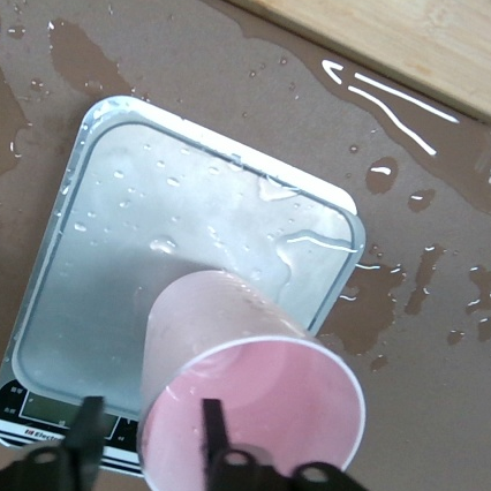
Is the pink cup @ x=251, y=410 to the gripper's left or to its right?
Relative to the gripper, the pink cup @ x=251, y=410 is on the right.
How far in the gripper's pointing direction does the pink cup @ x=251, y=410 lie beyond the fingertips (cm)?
In the pointing direction, the distance still to close between the jaws and the pink cup @ x=251, y=410 is 3.4 cm.
